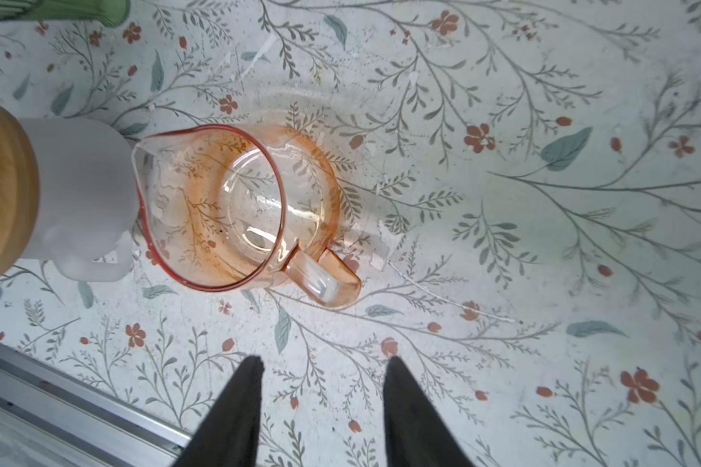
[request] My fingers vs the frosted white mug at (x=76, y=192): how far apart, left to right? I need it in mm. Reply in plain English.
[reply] The left/right displacement of the frosted white mug at (x=76, y=192) relative to the tool tip is 150 millimetres left.
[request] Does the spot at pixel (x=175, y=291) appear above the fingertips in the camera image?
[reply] Yes.
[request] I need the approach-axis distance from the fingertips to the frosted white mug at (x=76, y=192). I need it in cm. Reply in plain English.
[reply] The forward distance from the fingertips along the approach axis to the frosted white mug at (x=76, y=192) is 11.8 centimetres.
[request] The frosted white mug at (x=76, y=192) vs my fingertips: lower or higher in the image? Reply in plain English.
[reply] The frosted white mug at (x=76, y=192) is higher in the image.
